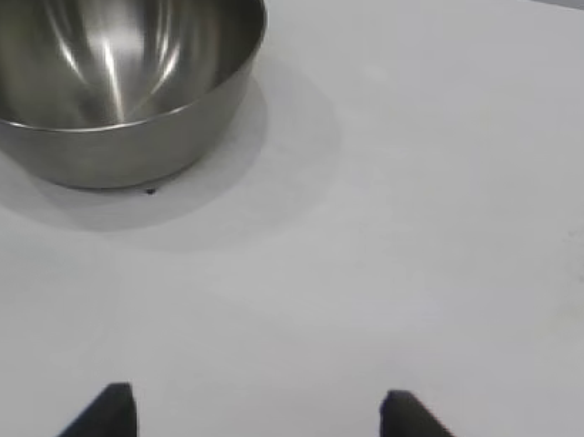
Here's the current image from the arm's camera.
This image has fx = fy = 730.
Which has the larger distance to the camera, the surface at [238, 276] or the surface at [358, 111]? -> surface at [358, 111]
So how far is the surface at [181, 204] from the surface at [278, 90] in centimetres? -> 13.0
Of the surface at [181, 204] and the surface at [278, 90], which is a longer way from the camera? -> surface at [278, 90]
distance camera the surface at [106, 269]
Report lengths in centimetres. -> 42.4
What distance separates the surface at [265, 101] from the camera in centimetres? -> 52.9
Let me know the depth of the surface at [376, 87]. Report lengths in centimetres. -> 54.4
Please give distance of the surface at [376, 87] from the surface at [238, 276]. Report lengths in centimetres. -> 20.0
